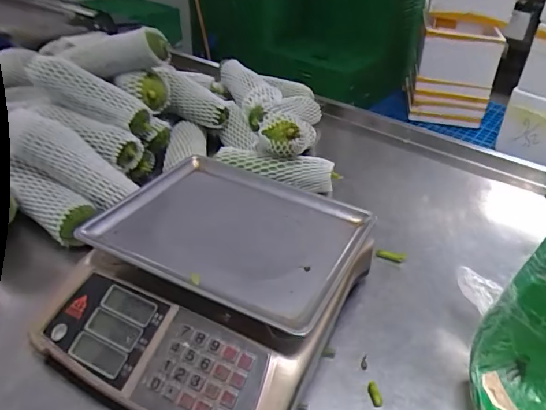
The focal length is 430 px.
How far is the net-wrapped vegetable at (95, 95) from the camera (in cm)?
82.5
